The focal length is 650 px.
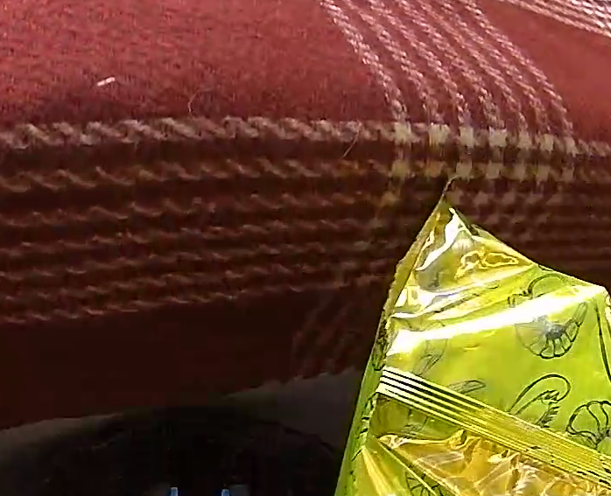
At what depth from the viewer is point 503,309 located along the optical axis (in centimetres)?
16.3

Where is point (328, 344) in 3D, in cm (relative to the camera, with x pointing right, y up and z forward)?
(1.0, -4.0, 27.6)

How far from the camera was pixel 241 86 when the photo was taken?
17.4cm

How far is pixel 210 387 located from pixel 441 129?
5.53 inches

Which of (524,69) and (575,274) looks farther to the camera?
(575,274)

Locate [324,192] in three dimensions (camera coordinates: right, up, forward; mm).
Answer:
(6, 17, 193)

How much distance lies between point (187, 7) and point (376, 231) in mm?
94

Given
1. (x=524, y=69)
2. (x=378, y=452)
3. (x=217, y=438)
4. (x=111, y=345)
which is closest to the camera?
(x=378, y=452)

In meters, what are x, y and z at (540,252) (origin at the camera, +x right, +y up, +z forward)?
(0.103, 0.001, 0.274)

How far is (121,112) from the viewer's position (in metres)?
0.156

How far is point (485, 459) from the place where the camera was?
0.496 ft

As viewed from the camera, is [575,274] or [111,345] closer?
[111,345]

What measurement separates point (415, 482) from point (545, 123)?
14.5 centimetres

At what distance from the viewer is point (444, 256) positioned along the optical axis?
0.171 metres

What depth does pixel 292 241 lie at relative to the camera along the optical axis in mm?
206

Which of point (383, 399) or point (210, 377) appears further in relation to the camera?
point (210, 377)

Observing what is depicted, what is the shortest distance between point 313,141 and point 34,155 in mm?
75

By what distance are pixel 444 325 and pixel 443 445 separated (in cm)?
2.9

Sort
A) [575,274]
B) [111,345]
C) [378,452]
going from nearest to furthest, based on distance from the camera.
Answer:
[378,452] → [111,345] → [575,274]

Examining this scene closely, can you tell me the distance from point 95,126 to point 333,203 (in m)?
0.076

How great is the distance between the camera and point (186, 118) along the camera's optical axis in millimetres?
164

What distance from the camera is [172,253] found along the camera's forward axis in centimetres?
18.9

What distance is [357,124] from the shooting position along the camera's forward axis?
7.41 inches
